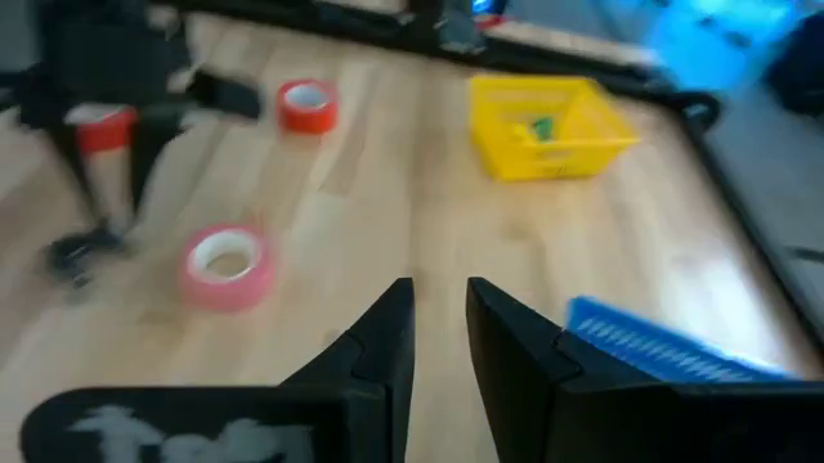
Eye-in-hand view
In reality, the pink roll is 2.3 in wide.
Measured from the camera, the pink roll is 10.8 in away.
